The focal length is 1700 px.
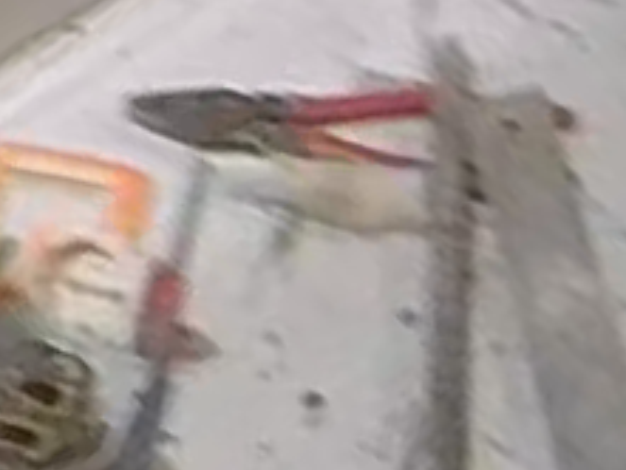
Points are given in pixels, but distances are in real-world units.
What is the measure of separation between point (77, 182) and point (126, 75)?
6.0cm

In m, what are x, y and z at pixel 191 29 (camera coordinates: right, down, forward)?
(-0.056, -0.095, 0.779)

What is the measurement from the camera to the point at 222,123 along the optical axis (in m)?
0.747

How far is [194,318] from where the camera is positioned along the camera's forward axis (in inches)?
28.13

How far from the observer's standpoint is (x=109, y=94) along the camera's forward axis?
0.763m

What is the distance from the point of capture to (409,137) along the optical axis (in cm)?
73.1

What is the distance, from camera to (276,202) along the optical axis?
0.728 m

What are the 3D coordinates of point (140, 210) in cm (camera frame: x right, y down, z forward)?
(-7.4, -1.0, 73.3)

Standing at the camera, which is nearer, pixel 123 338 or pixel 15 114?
pixel 123 338

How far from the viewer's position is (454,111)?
739mm

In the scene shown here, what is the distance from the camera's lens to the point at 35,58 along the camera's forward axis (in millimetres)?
777

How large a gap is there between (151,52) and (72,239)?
12.0cm

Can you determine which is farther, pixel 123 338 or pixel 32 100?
pixel 32 100

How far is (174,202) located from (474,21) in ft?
0.528

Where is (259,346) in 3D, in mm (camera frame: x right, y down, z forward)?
(-22, 46, 710)

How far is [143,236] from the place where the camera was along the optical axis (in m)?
0.728

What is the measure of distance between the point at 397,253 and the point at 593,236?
85 millimetres

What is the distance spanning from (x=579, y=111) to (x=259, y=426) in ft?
0.657

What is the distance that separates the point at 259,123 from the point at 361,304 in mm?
95

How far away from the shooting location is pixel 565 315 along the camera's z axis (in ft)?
2.306
